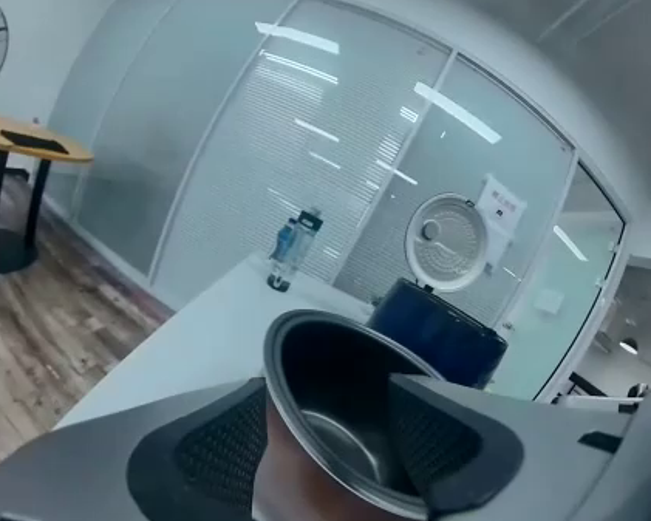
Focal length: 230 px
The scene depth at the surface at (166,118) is 1.25 m.
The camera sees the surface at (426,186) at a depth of 1.23 m.
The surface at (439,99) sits 1.14 m from the camera.
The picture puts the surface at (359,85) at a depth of 1.17 m.
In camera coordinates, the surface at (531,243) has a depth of 1.22 m.
